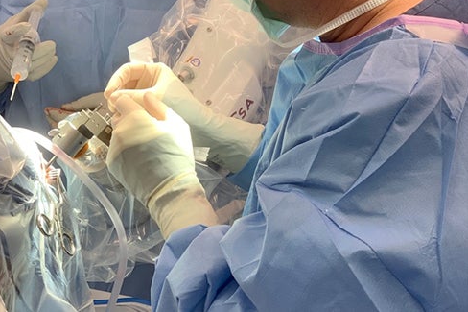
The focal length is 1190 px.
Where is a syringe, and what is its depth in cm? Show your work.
Pixel: (26, 50)
Edges: (11, 100), (38, 9)
Apparent size = √((38 − 11)² + (100 − 9)²) = 95 px
Actual size ≈ 12.7 cm
Distance = focal length × actual size / apparent size = 1190 × 12.7 / 95 = 159.1 cm
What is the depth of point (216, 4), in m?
1.58
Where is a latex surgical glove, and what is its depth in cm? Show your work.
Pixel: (192, 110)
Edges: (119, 68), (251, 153)
Apparent size = √((251 − 119)² + (153 − 68)²) = 157 px
Actual size ≈ 20.2 cm
Distance = focal length × actual size / apparent size = 1190 × 20.2 / 157 = 153.1 cm
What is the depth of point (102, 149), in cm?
144.8
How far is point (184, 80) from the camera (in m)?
1.55
